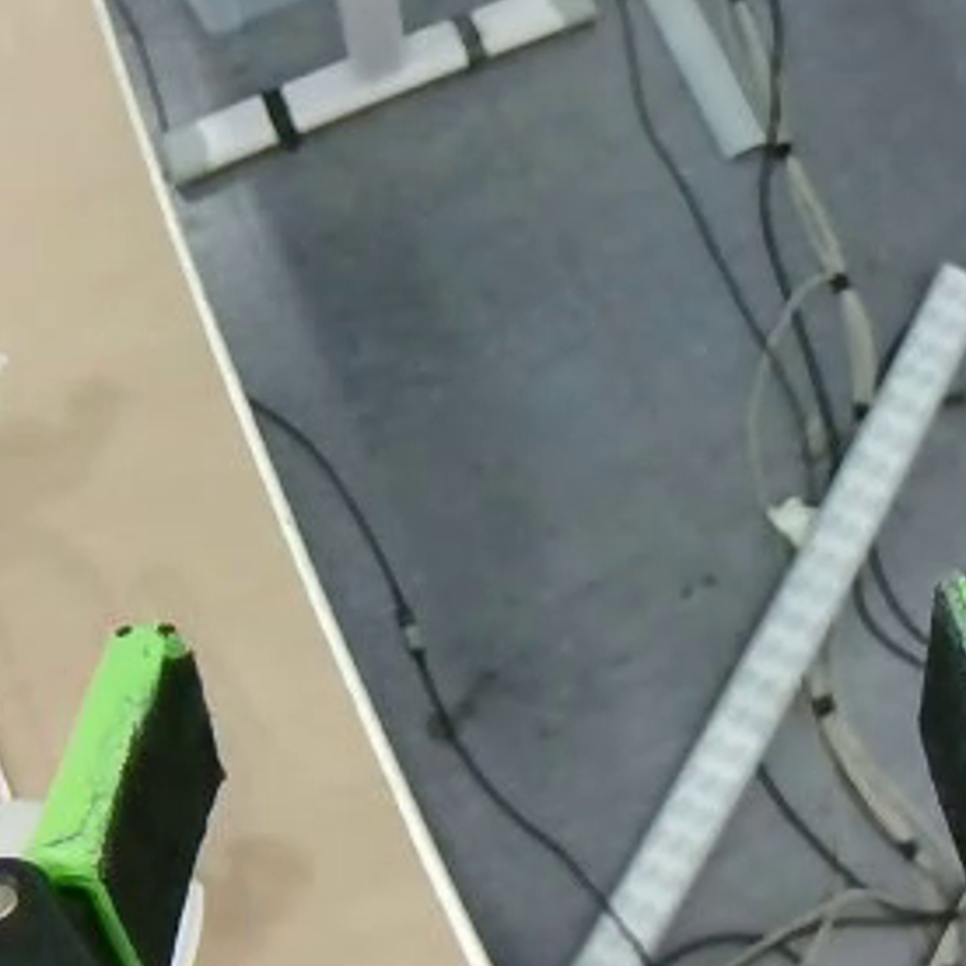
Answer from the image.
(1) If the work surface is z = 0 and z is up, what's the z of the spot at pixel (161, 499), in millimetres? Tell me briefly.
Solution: Relative to the work surface, the height of the spot at pixel (161, 499) is 0 mm.
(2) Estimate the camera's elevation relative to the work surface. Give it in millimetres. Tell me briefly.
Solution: The camera is 398 mm above the work surface.
